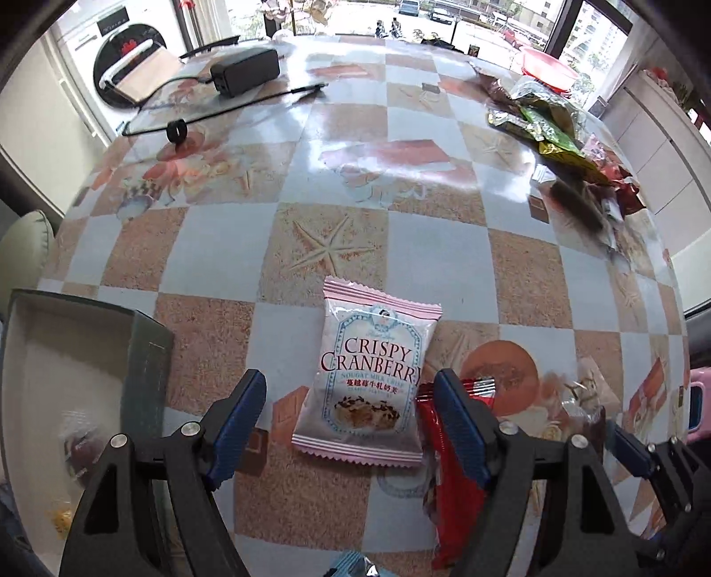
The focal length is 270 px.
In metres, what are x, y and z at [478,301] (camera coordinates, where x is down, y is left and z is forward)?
(-0.001, -0.071, 0.137)

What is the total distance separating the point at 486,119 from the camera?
19.9 cm

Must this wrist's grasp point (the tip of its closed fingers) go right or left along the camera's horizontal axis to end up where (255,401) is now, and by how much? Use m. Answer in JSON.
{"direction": "left", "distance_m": 0.037}

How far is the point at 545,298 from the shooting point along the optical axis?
0.456ft

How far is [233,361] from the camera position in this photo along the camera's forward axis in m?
0.124

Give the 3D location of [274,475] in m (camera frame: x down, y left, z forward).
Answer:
(0.081, 0.035, 0.107)

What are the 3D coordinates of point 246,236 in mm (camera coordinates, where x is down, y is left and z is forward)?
(-39, 59, 146)

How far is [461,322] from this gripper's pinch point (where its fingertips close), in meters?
0.064

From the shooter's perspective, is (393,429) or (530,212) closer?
(393,429)

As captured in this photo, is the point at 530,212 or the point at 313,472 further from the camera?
the point at 530,212

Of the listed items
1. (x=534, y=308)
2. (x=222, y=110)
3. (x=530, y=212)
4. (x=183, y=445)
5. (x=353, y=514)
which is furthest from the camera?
(x=222, y=110)

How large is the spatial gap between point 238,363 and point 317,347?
40 millimetres

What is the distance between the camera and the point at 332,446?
106 mm

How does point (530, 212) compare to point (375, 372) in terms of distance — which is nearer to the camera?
point (375, 372)

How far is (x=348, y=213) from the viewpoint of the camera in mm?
152

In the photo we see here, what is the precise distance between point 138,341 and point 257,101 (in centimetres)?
22.1

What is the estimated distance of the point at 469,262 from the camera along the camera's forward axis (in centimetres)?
14.4

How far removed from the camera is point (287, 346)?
12.7cm

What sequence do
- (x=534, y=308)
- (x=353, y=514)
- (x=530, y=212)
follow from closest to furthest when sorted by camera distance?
1. (x=353, y=514)
2. (x=534, y=308)
3. (x=530, y=212)

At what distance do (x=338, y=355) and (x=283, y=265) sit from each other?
0.196 feet

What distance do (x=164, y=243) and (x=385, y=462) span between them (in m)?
0.178

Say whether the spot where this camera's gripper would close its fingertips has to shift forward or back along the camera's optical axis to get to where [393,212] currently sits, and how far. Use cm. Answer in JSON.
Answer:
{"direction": "forward", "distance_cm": 2.3}

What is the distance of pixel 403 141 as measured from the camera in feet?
0.578

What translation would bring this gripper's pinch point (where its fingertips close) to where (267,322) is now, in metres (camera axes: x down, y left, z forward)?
(-0.026, 0.040, 0.000)

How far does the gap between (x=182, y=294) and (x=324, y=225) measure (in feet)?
0.296

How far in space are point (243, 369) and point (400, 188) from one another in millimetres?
139

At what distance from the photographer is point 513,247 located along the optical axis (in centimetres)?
14.9
